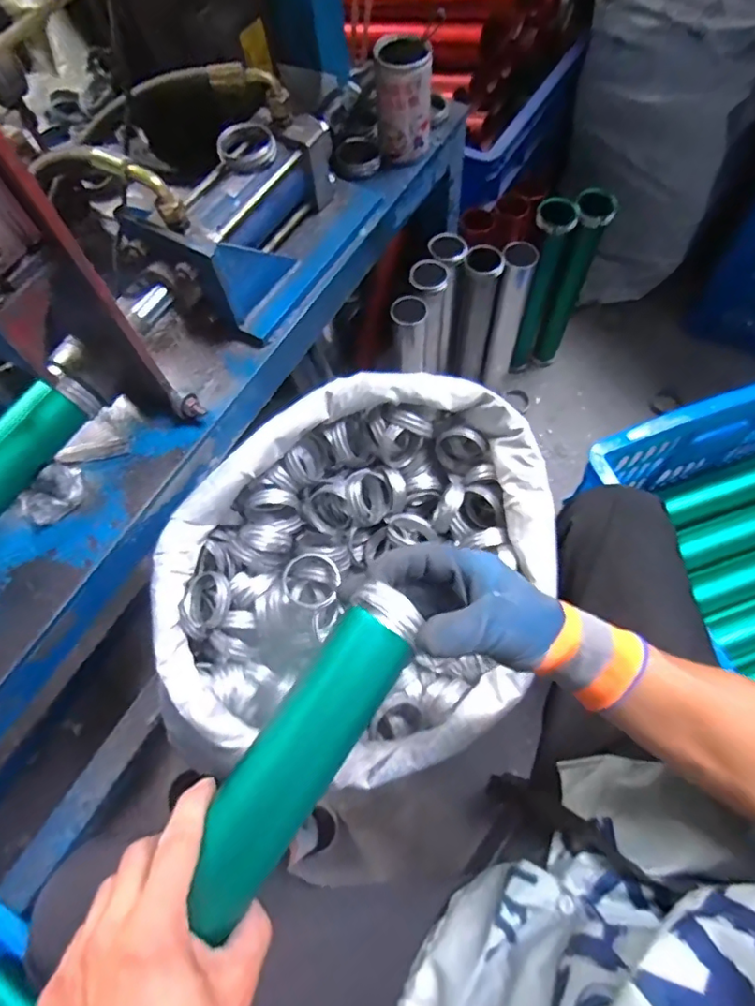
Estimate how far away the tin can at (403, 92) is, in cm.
63.8
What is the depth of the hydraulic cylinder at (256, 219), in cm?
57.5
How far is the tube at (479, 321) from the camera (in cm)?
94.4
